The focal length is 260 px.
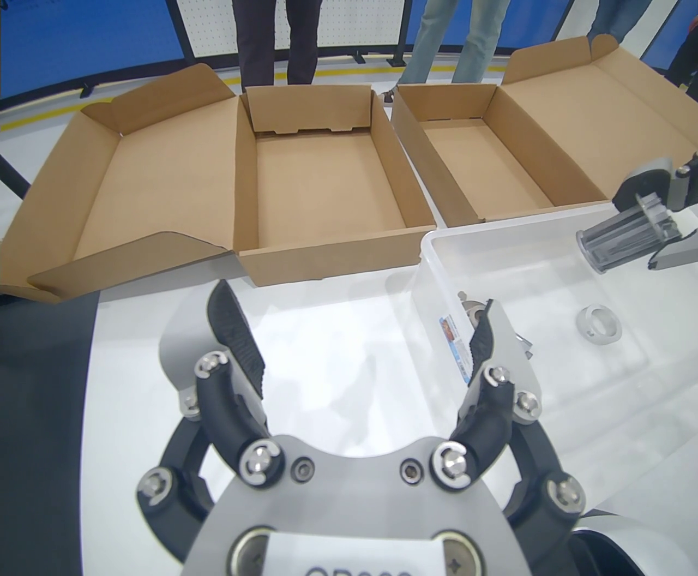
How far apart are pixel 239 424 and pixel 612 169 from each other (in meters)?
0.537

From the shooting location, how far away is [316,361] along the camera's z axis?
0.912 ft

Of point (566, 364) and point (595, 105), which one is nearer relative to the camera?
point (566, 364)

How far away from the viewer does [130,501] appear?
0.717ft

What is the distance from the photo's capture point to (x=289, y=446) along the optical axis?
0.066m

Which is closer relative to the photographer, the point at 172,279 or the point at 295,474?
the point at 295,474

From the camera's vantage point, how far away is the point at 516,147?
449 millimetres

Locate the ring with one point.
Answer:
[599,324]

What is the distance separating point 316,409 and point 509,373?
21.1cm

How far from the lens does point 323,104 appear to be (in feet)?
1.375

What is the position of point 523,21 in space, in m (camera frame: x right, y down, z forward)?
(1.254, -1.902, 1.634)

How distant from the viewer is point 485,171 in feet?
1.428

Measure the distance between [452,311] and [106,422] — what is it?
35.3cm

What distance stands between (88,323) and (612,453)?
23.24 inches

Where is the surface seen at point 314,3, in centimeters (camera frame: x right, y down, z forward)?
(-12.1, -107.2, 90.2)

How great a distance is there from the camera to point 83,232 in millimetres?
314

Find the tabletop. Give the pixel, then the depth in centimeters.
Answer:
[328, 343], 28.8 centimeters

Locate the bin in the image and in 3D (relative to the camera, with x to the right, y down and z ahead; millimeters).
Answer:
(491, 226), at (148, -65, 262)

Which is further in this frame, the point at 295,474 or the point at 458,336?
the point at 458,336

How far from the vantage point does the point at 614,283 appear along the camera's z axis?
327 millimetres
